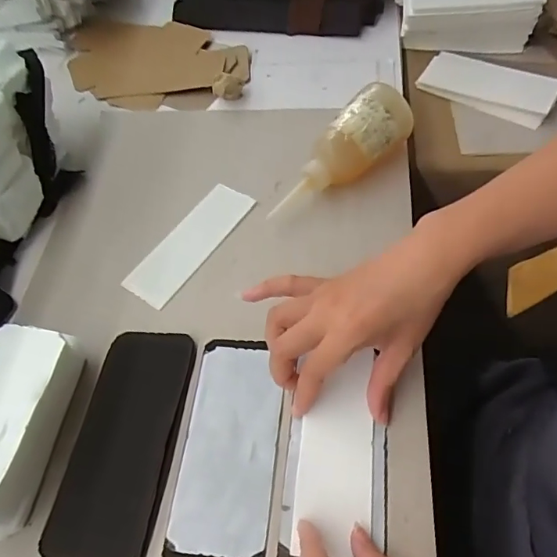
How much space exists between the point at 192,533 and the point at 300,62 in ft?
1.717

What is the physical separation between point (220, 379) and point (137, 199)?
314 millimetres

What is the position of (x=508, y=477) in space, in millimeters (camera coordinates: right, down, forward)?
(182, 157, 373)

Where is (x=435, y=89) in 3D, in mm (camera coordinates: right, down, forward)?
(184, -222, 554)

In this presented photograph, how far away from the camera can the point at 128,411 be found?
0.385m

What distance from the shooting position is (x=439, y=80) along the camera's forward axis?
549 millimetres

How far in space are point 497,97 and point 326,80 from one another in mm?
194

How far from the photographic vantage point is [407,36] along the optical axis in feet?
1.944

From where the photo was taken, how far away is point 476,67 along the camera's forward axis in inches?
22.16

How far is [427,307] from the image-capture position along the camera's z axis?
320mm

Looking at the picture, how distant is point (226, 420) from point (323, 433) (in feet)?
0.241

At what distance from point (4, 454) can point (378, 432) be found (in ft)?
0.854

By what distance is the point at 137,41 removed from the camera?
0.617 meters

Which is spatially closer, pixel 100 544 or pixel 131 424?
pixel 100 544

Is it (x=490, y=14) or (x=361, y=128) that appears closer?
(x=361, y=128)

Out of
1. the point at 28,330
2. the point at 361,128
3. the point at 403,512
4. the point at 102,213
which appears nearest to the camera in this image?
the point at 403,512

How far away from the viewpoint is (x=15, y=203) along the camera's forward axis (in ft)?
1.492

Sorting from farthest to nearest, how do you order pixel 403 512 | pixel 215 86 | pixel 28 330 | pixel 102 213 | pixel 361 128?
1. pixel 102 213
2. pixel 215 86
3. pixel 361 128
4. pixel 28 330
5. pixel 403 512

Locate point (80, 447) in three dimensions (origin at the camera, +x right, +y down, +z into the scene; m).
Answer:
(-0.155, 0.132, 0.371)

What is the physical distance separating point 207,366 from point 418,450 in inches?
6.77

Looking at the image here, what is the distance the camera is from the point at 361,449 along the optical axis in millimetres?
340

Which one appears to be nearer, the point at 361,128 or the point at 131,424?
the point at 131,424

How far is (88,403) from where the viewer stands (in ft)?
1.269
